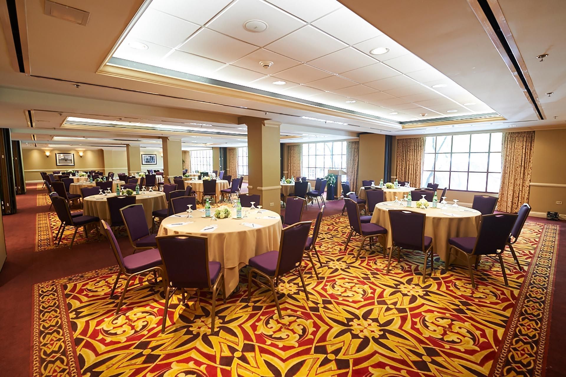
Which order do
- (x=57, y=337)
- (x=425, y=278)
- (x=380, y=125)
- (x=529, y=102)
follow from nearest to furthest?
1. (x=57, y=337)
2. (x=425, y=278)
3. (x=529, y=102)
4. (x=380, y=125)

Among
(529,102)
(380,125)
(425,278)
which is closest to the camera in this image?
(425,278)

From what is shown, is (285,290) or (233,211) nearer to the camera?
(285,290)

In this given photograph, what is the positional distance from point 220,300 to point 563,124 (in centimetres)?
992

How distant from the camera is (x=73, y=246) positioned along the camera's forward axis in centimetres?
515

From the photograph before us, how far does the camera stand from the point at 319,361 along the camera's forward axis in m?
2.21

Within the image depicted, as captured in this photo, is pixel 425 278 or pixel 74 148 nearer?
pixel 425 278

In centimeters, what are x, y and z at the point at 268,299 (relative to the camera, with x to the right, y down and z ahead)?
(-17, 130, 315)

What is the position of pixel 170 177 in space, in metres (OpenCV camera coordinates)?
(-4.61, -0.47, 11.06)

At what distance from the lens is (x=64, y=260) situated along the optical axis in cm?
441

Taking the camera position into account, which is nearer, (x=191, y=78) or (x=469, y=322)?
(x=469, y=322)

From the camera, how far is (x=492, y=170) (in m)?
9.59

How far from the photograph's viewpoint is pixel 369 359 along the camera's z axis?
7.33ft

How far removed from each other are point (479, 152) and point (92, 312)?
11.5 meters

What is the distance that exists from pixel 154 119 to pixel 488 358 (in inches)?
295

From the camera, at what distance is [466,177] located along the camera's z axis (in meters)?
10.0

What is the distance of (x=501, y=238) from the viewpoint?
11.5 feet

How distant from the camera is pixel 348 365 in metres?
2.17

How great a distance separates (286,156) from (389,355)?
572 inches

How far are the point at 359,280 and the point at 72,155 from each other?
76.8 feet

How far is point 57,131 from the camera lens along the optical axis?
9.34m

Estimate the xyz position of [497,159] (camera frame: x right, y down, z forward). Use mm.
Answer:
(7518, -1027, 9430)

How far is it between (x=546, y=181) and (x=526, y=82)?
648cm
